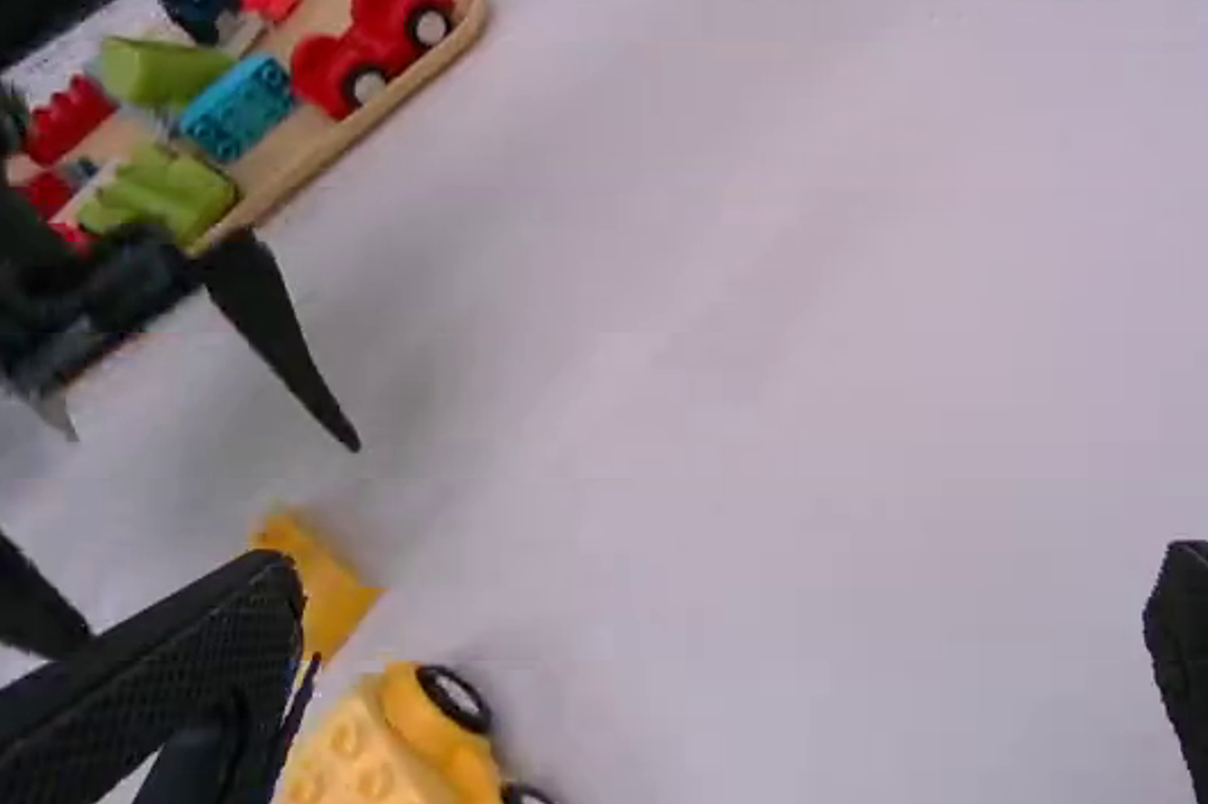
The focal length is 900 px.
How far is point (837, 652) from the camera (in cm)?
25.3
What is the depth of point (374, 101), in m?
0.473
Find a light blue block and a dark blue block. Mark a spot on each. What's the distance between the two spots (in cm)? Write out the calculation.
Light blue block: at (235, 108), depth ~ 49.7 cm
Dark blue block: at (201, 1), depth ~ 54.1 cm
Offset in the image plane ~ 8.7 cm
Depth offset = 54.1 - 49.7 = 4.4 cm
Total distance = sqrt(offset in the image plane**2 + depth offset**2) = sqrt(8.7**2 + 4.4**2) = 9.7 cm
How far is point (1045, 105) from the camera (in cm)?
33.7
